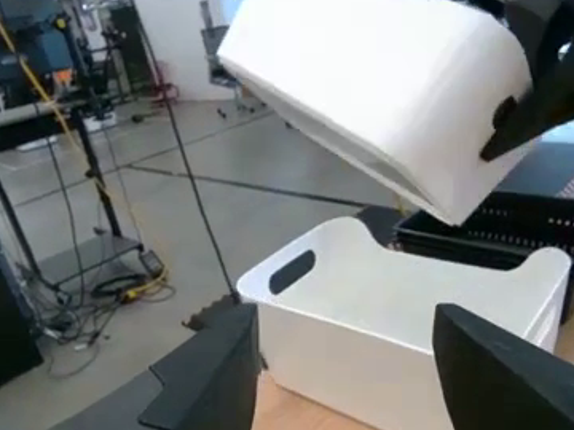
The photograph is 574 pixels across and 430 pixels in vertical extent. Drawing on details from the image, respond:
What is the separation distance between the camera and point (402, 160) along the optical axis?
0.257 meters

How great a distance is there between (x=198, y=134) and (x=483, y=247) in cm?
557.6

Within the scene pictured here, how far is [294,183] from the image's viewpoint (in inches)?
153.48

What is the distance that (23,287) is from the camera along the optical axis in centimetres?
250.9

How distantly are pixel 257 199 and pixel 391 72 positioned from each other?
3.469 metres

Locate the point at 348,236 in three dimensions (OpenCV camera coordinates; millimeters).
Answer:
(50, 18, 415)

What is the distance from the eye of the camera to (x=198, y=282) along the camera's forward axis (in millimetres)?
2748

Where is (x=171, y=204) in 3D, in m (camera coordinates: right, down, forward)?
(-0.879, -0.075, 3.982)

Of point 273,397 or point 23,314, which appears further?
point 23,314

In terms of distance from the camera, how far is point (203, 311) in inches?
96.52

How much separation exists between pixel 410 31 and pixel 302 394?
24.5 cm

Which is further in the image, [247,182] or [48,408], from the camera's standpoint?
[247,182]

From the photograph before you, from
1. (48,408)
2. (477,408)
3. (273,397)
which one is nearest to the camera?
(477,408)

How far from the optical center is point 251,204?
3668mm

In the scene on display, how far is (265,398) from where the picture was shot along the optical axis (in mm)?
365

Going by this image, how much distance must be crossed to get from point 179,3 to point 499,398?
6.767 metres

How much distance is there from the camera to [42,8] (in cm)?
251.6
